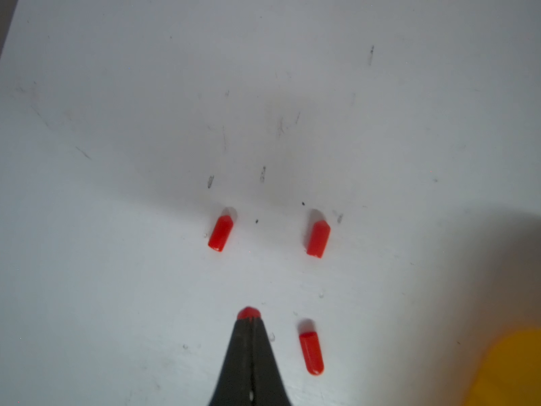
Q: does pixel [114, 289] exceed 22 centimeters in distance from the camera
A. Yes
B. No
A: B. No
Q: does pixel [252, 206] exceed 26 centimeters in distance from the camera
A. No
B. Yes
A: A. No
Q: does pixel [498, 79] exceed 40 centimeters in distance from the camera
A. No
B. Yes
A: A. No
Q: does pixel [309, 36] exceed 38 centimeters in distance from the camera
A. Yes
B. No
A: B. No
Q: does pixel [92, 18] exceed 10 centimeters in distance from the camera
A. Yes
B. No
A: A. Yes
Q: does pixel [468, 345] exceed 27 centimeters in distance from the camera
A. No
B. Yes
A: A. No
